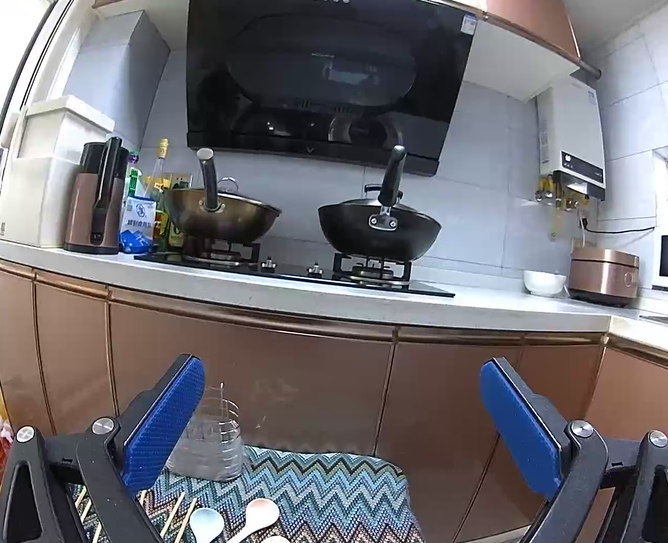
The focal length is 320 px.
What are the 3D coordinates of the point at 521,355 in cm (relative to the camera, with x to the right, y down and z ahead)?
(40.6, 18.6, 60.4)

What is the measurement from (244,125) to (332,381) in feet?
2.858

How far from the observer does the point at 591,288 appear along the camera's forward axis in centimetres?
94.5

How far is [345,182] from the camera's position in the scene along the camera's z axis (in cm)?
112.6

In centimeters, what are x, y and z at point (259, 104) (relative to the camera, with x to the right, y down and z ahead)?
(-24.4, -53.8, 92.7)

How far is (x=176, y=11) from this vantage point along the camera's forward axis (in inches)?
30.19

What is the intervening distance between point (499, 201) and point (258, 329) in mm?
1069

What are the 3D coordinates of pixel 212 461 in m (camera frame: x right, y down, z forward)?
(-0.203, 0.315, 0.443)

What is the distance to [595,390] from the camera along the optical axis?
0.619 metres

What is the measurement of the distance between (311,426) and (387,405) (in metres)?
0.154

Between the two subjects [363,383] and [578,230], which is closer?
[363,383]

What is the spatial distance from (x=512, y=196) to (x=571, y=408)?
2.831ft

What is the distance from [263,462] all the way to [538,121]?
1.582 metres

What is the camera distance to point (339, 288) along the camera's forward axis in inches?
23.62

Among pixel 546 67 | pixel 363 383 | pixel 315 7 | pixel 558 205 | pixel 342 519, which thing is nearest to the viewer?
pixel 342 519

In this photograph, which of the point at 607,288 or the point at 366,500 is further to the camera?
the point at 607,288

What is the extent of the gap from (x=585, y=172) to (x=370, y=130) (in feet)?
3.107

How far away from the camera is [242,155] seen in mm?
1098

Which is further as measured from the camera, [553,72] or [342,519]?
[553,72]

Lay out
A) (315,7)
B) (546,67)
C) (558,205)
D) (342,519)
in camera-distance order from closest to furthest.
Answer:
(342,519) < (315,7) < (546,67) < (558,205)

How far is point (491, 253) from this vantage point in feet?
3.846

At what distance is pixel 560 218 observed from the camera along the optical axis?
1171mm

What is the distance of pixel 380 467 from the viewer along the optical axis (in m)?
0.533
